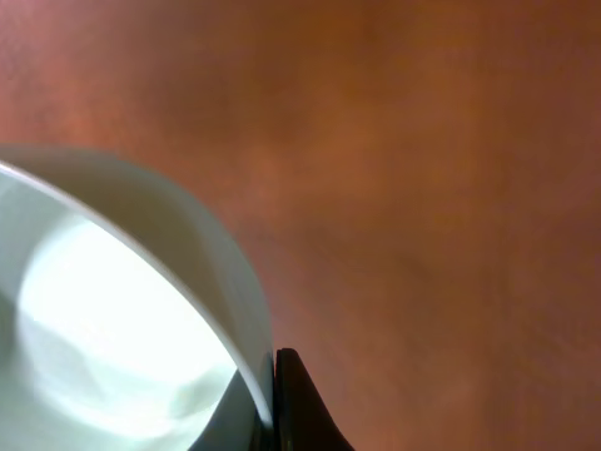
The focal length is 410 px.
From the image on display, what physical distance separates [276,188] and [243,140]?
27mm

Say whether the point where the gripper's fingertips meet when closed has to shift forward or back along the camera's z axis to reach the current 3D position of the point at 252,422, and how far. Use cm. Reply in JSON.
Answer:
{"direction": "back", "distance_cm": 3.3}

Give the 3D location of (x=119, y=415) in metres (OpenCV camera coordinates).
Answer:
(-0.058, 0.061, 0.126)

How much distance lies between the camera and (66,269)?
11.6cm

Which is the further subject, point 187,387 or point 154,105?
point 154,105

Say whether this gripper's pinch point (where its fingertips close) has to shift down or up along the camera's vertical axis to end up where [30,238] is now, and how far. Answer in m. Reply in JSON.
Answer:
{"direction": "up", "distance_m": 0.030}

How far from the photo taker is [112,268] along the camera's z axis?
0.115 meters

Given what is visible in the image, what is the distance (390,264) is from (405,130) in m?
0.067

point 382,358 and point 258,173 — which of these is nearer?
point 258,173

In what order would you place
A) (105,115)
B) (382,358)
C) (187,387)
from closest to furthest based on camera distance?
(187,387), (105,115), (382,358)

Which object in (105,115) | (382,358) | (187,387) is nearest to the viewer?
(187,387)

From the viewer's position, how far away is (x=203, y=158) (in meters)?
0.184

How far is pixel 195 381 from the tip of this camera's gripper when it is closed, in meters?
0.040

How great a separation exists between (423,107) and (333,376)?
150 millimetres

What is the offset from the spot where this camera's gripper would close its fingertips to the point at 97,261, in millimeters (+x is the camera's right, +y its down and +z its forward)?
(-52, -24, 19)

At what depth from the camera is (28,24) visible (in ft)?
0.524

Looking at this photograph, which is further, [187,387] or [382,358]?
[382,358]

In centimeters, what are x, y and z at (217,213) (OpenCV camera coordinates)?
(-4.0, -0.6, 19.3)

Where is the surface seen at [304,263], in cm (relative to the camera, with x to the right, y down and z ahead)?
(0.2, 1.9, 20.6)

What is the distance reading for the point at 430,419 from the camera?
0.248m

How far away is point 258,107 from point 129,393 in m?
0.124

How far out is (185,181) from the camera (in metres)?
0.187

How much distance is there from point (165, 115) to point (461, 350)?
7.79 inches

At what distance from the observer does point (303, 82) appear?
0.177 m

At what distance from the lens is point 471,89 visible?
0.184 meters

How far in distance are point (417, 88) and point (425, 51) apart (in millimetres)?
15

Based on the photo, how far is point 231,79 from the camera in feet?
0.570
